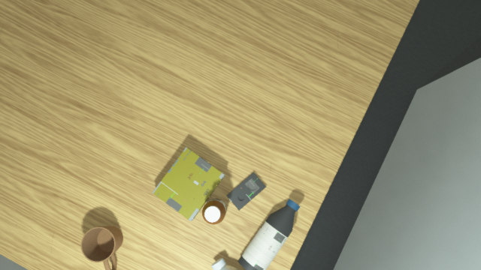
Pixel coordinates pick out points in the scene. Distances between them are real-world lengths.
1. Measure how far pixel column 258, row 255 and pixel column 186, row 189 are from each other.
8.2 in
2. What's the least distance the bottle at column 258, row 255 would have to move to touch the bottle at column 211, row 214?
3.1 in
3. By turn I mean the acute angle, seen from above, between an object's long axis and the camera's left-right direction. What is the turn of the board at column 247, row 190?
41°
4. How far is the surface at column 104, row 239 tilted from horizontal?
0°
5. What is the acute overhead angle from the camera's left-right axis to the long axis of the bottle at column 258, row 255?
54°
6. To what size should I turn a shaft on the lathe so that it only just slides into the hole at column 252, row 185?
0.9 in
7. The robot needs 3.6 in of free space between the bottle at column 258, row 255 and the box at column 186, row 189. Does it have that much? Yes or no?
yes
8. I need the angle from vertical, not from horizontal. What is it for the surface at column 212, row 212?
89°
